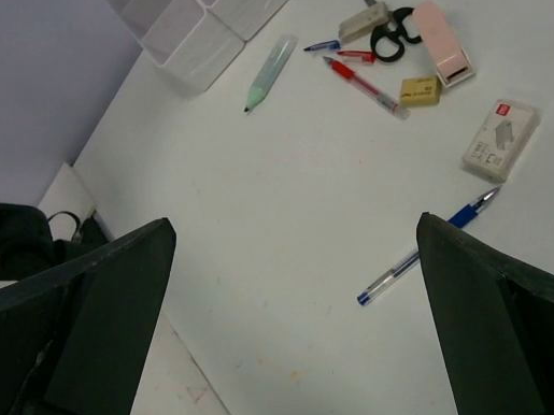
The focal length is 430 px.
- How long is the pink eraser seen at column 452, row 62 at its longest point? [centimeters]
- 6.8 cm
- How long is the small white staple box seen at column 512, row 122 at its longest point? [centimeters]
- 5.7 cm
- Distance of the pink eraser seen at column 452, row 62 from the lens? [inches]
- 13.0 in
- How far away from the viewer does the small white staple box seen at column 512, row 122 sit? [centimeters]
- 30.0 cm
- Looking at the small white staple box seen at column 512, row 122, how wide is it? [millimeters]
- 32 mm
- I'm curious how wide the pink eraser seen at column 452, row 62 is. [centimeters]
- 2.1 cm
